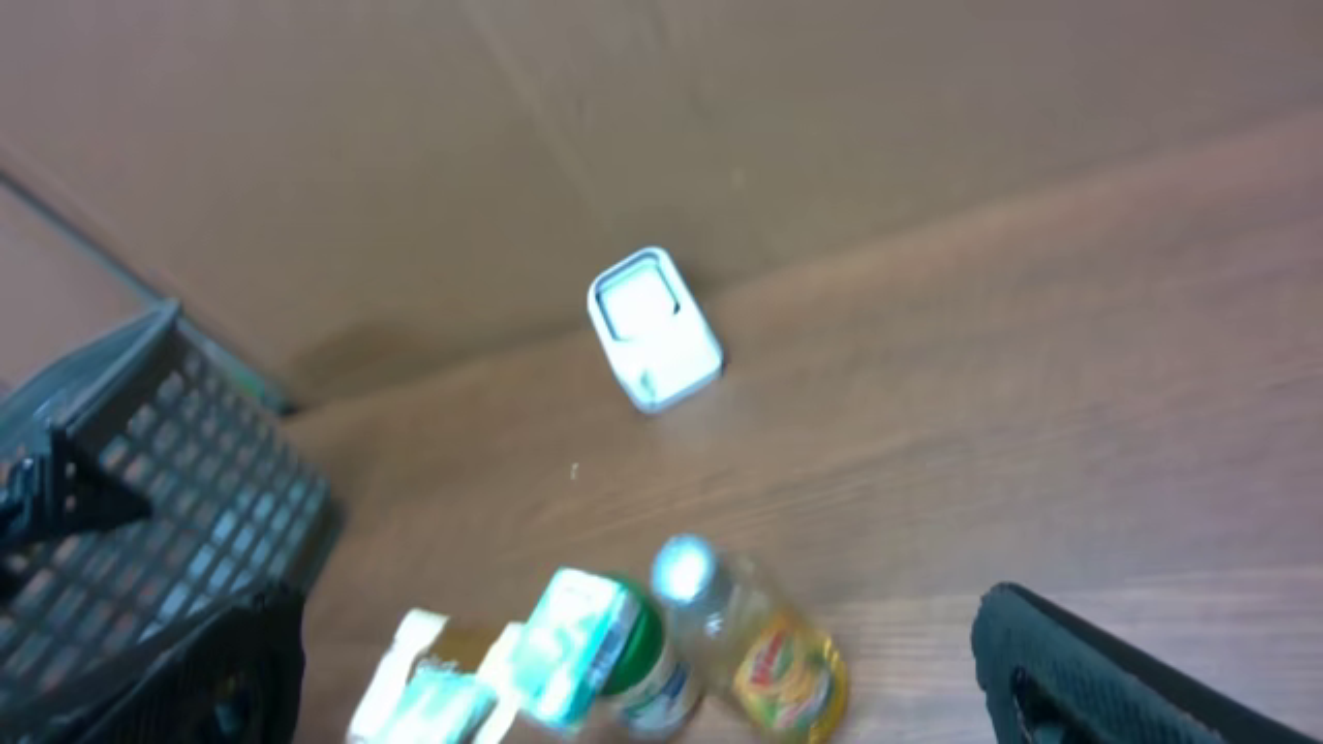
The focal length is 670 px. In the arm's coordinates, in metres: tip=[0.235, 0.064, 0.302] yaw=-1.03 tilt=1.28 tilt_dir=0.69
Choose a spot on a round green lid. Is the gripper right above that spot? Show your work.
Round green lid: pixel (645, 641)
Going straight down, the gripper lands: below the picture
Gap right in the picture ≈ -0.132 m
Gap up in the picture ≈ 0.124 m
Picture right, in the arm's axes = (cos(yaw), sin(yaw)) = (cos(-1.03), sin(-1.03)) = (0.515, -0.857)
Picture up, in the arm's axes = (-sin(yaw), cos(yaw)) = (0.857, 0.515)
Move = gap right × picture right + gap up × picture up = -0.132 × (0.515, -0.857) + 0.124 × (0.857, 0.515) = (0.038, 0.177) m
Target = tip + move = (0.235, 0.064) + (0.038, 0.177) = (0.273, 0.241) m
Length of the move = √(0.038² + 0.177²) = 0.181 m
Lined up (within 0.02 m)? 0.181 ≥ 0.02, so no
